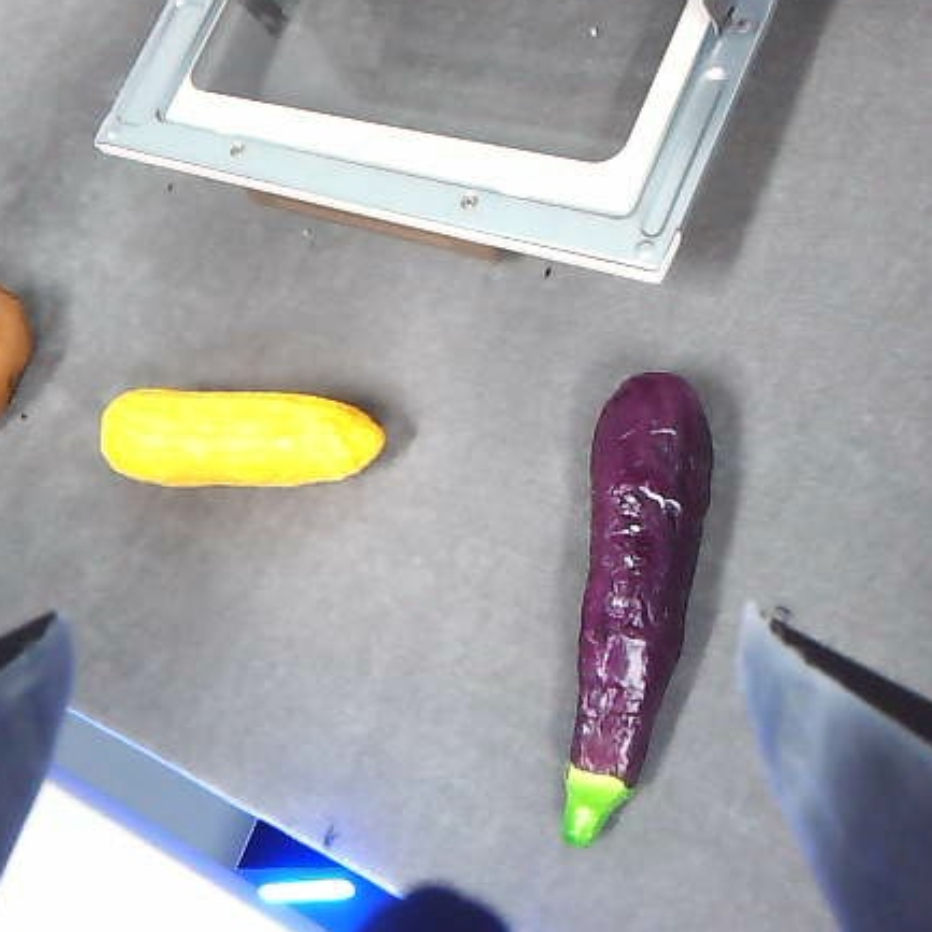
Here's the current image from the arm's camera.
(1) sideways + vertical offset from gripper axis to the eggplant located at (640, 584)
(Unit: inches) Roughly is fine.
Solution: 3 in to the right and 4 in down
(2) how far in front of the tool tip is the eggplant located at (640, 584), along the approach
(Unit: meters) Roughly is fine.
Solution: 0.18 m
